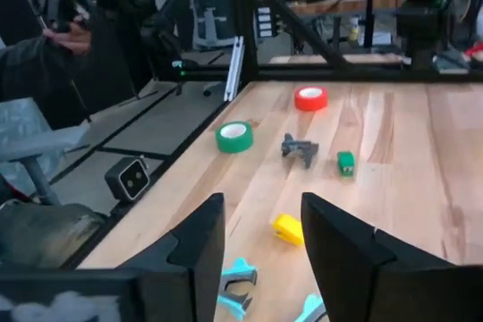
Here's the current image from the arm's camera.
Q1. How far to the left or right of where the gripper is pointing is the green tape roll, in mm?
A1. 21 millimeters left

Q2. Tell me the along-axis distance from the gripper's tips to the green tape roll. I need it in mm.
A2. Around 353 millimeters

